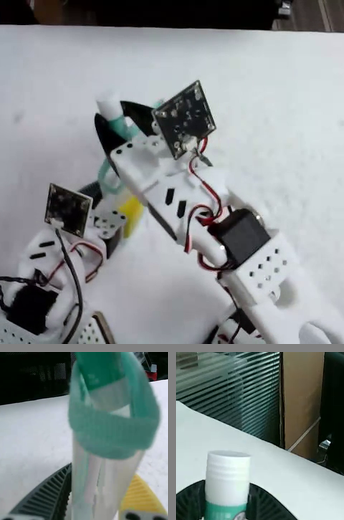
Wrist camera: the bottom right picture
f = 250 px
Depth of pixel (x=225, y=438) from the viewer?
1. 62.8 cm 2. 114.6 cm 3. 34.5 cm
1.
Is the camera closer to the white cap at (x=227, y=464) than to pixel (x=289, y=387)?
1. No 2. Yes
2.
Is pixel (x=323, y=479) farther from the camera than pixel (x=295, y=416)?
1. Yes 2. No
2.
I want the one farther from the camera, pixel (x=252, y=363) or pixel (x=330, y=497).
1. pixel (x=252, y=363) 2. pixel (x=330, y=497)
1.
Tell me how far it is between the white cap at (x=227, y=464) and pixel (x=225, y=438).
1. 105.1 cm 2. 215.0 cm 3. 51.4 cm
3.
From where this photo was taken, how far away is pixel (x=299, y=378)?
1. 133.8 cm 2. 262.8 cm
1.
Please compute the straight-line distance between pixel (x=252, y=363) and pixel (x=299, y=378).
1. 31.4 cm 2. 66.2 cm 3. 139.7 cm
1.
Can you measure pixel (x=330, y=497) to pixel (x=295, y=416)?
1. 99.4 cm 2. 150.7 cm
1.
